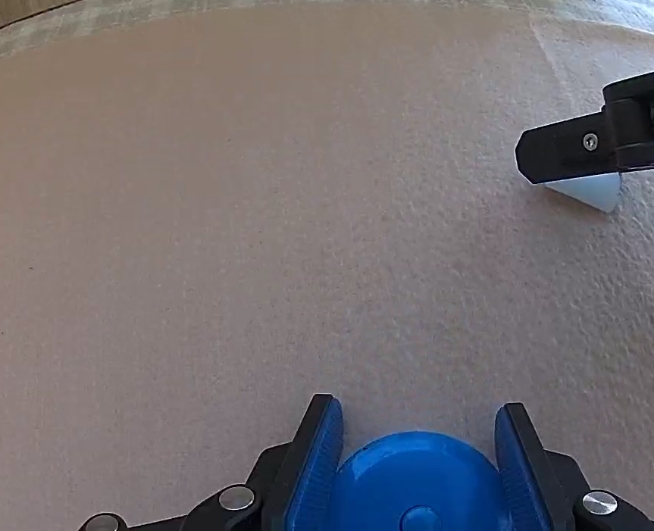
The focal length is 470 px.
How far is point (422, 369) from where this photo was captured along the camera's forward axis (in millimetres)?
126

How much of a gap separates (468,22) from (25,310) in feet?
0.75

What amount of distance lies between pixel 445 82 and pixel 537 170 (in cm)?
6.2

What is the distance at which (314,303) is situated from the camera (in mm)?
136

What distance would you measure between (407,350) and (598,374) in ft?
0.20

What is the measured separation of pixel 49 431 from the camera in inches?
4.62

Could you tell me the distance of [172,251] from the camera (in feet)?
0.47

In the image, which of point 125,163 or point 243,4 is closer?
point 125,163

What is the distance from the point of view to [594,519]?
2.33 inches

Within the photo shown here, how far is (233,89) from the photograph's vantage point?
7.05 inches

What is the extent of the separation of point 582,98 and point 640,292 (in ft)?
0.33

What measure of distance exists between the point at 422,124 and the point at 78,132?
0.14 metres

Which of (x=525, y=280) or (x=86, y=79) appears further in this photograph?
(x=86, y=79)

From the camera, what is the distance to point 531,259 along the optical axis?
0.467 ft

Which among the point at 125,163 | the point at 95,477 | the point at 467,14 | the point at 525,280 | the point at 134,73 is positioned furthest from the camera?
the point at 467,14

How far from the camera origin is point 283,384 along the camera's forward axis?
0.410 feet

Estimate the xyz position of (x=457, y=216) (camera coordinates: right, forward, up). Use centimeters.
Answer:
(4.3, 15.0, 1.6)

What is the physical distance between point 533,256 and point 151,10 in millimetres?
225

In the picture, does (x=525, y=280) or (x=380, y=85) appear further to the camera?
(x=380, y=85)

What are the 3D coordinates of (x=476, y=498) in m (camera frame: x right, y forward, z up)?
(0.033, 0.095, -0.054)

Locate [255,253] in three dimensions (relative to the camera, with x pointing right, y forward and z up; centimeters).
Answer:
(-2.2, 14.4, 0.4)

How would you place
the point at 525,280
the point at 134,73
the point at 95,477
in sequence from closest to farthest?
the point at 95,477 < the point at 525,280 < the point at 134,73

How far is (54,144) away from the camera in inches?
6.64
